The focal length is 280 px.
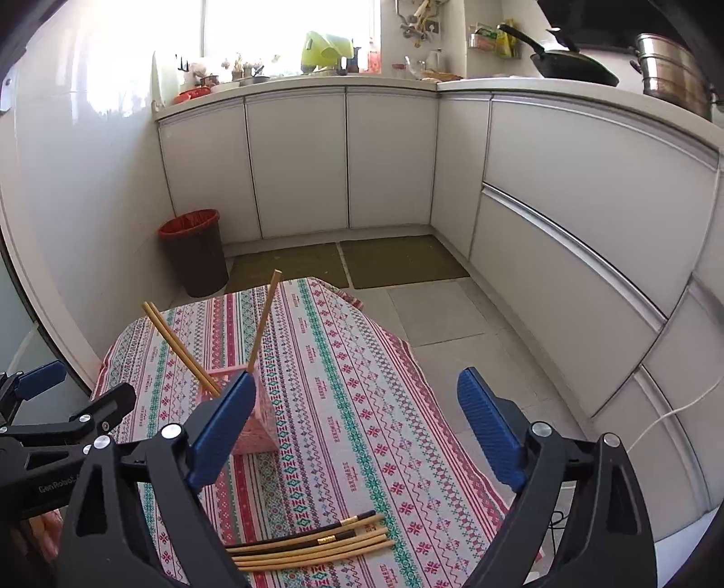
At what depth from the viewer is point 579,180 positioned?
43.5cm

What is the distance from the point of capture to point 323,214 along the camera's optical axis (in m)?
1.21

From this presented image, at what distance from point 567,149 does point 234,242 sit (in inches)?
51.55

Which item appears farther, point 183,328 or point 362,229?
point 362,229

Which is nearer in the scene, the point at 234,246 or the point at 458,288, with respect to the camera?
the point at 458,288

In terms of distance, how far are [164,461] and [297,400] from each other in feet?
1.13

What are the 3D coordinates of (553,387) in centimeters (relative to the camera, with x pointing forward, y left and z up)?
(64.4, -58.0, -26.2)

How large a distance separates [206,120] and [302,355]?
3.387ft

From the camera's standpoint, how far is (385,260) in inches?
47.92

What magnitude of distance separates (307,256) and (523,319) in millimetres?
924

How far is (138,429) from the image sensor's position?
30.7 cm

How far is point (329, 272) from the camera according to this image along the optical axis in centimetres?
114.4

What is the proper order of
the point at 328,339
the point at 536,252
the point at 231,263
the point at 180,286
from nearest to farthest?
1. the point at 328,339
2. the point at 536,252
3. the point at 180,286
4. the point at 231,263

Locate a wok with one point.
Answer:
[570, 64]

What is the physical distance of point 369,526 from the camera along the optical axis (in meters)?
0.24

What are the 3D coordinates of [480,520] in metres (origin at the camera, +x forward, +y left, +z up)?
(0.224, -0.144, -0.260)

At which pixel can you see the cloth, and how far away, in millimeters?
(362,362), 438 millimeters

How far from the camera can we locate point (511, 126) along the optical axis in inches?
23.79

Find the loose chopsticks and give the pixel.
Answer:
[312, 541]

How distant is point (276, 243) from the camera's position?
1.26 m

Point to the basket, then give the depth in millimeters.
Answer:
(263,430), 276 millimeters
